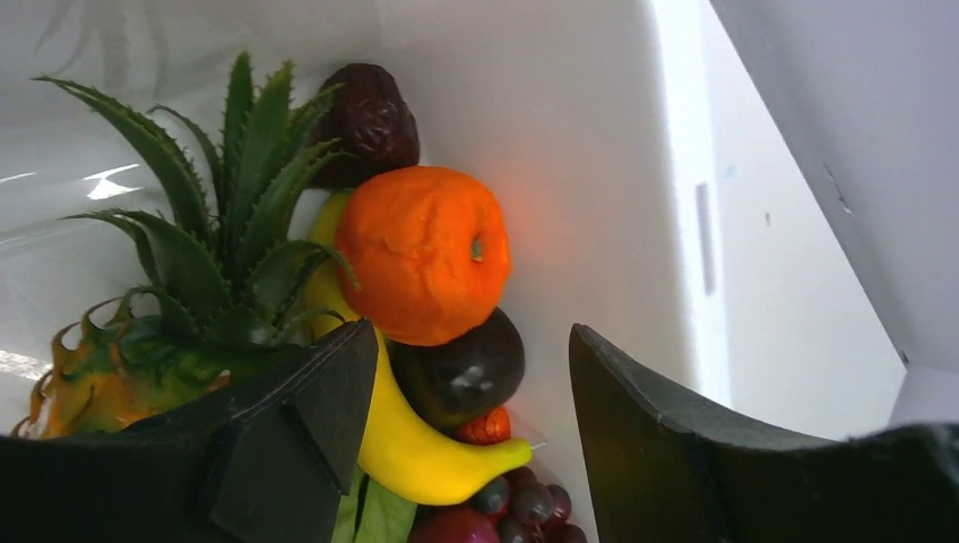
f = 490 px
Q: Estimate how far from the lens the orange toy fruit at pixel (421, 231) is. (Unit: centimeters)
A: The orange toy fruit at pixel (421, 231) sits about 17.0 cm away.
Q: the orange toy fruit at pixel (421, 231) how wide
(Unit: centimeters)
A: roughly 6.1 cm
